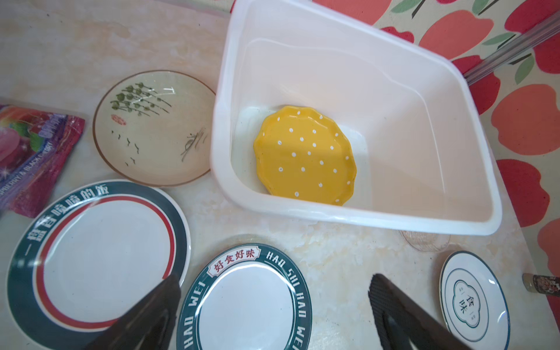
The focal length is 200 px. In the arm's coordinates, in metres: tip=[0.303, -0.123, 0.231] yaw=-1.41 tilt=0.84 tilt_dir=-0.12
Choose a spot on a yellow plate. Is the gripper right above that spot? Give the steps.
Yellow plate: pixel (306, 165)
Spot straight below the gripper: (233, 256)
Error right in the image: about 0.117 m
Error up in the image: about 0.139 m
Image right, in the arm's axes = (cos(yaw), sin(yaw)) = (cos(-1.41), sin(-1.41)) = (0.160, -0.987)
Image up, in the arm's axes = (-sin(yaw), cos(yaw)) = (0.987, 0.160)
Move = error right * image right + error up * image up = 0.117 * (0.160, -0.987) + 0.139 * (0.987, 0.160) = (0.156, -0.093) m
Goal = tip + move = (0.303, -0.123) + (0.156, -0.093) = (0.459, -0.216) m
Length of the move = sqrt(0.156^2 + (-0.093)^2) = 0.182 m
Lined up (within 0.02 m)? 0.182 >= 0.02, so no
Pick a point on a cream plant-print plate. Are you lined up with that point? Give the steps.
Cream plant-print plate: pixel (152, 119)
Spot straight below the gripper: (233, 256)
Error right in the image: about -0.137 m
Error up in the image: about 0.188 m
Image right, in the arm's axes = (cos(yaw), sin(yaw)) = (cos(-1.41), sin(-1.41)) = (0.160, -0.987)
Image up, in the arm's axes = (-sin(yaw), cos(yaw)) = (0.987, 0.160)
Move = error right * image right + error up * image up = -0.137 * (0.160, -0.987) + 0.188 * (0.987, 0.160) = (0.164, 0.165) m
Goal = tip + move = (0.303, -0.123) + (0.164, 0.165) = (0.467, 0.042) m
Length of the move = sqrt(0.164^2 + 0.165^2) = 0.233 m
Lined up (within 0.02 m)? 0.233 >= 0.02, so no
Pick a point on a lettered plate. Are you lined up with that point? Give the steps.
Lettered plate: pixel (248, 303)
Spot straight below the gripper: (233, 256)
Error right in the image: about 0.027 m
Error up in the image: about -0.060 m
Image right, in the arm's axes = (cos(yaw), sin(yaw)) = (cos(-1.41), sin(-1.41)) = (0.160, -0.987)
Image up, in the arm's axes = (-sin(yaw), cos(yaw)) = (0.987, 0.160)
Move = error right * image right + error up * image up = 0.027 * (0.160, -0.987) + (-0.060) * (0.987, 0.160) = (-0.055, -0.036) m
Goal = tip + move = (0.303, -0.123) + (-0.055, -0.036) = (0.248, -0.159) m
Length of the move = sqrt((-0.055)^2 + (-0.036)^2) = 0.066 m
Lined up (within 0.02 m)? 0.066 >= 0.02, so no
